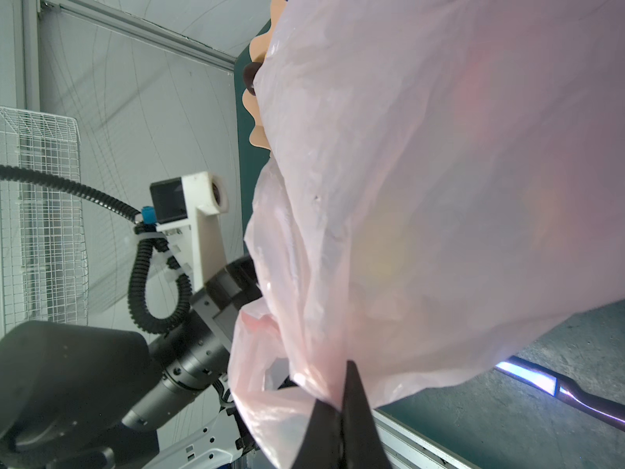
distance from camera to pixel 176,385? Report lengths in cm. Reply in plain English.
Its depth is about 21.7 cm.
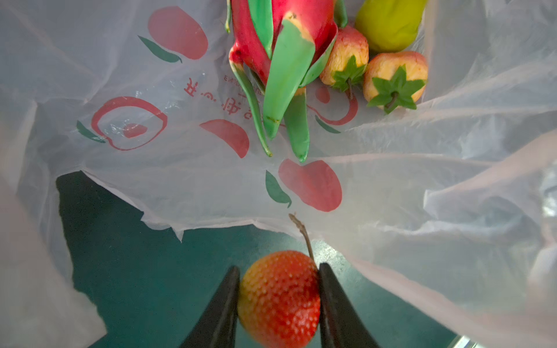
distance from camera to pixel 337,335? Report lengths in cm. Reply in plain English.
Its depth is about 6.5 cm.
